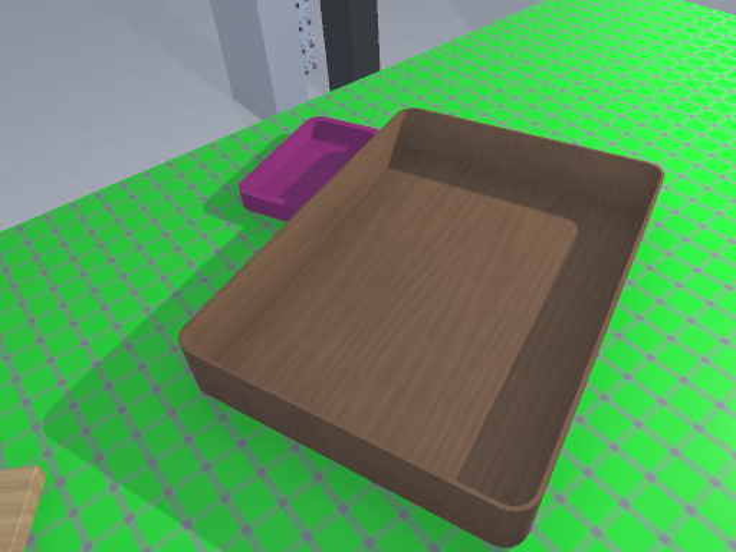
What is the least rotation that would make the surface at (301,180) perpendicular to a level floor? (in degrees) 90
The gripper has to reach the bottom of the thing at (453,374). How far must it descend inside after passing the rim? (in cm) 4.3
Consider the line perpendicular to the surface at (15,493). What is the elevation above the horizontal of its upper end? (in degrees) 90
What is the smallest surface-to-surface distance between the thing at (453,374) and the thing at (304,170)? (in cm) 1.0
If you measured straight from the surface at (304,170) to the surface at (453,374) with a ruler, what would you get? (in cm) 26.3
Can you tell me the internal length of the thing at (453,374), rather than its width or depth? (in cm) 30.9
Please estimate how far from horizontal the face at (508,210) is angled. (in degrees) 0
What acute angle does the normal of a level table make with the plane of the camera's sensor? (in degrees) 45
